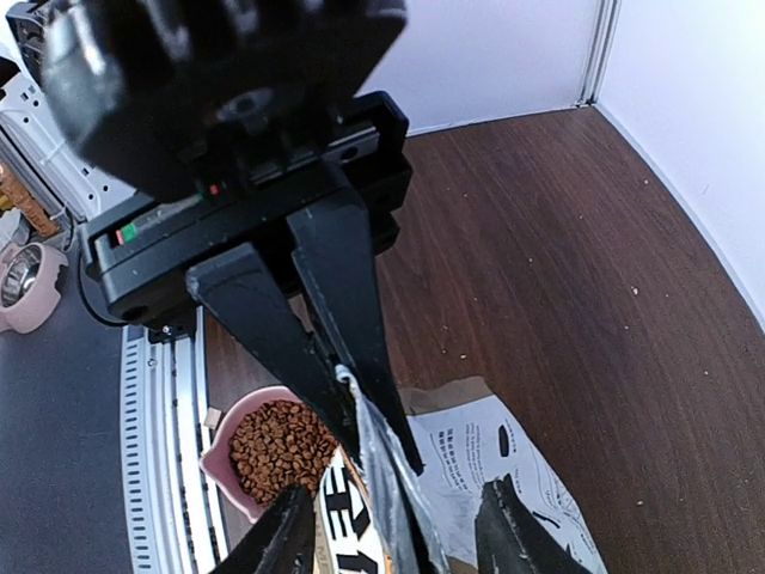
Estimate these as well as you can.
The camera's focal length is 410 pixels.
<question>gap between jaw tips and the kibble (cm)?</question>
<answer>27.8 centimetres.</answer>
<question>How much distance separates the camera from the pink bowl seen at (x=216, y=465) (cm)?</question>
<answer>32.3 centimetres.</answer>
<question>How much do the fingers need to go left or right to get in line with the pink bowl (cm)?</question>
<answer>15.8 centimetres left.</answer>
